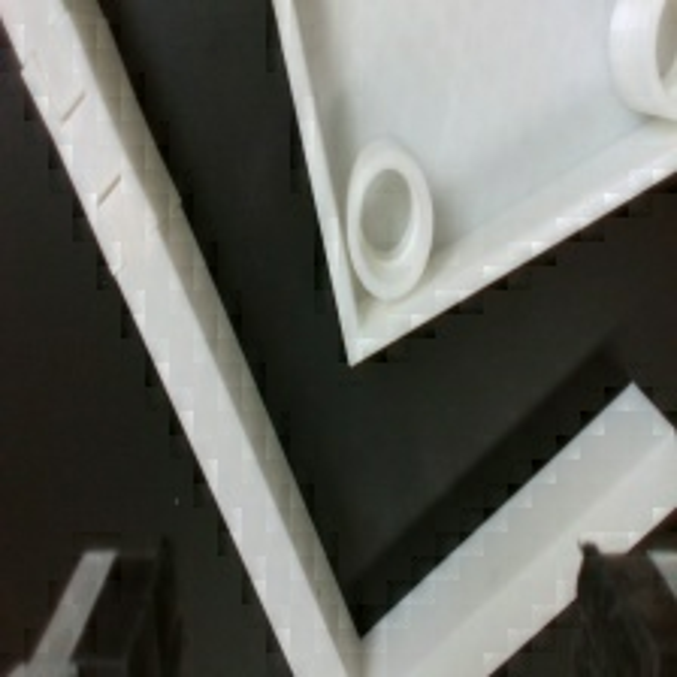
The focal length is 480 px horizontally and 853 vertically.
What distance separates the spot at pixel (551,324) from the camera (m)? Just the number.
0.217
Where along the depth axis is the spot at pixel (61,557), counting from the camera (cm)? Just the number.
23.1
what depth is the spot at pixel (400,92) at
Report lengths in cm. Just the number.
19.5
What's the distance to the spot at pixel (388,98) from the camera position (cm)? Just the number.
19.6
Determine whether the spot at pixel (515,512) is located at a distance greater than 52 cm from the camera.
No
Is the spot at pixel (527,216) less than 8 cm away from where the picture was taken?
No
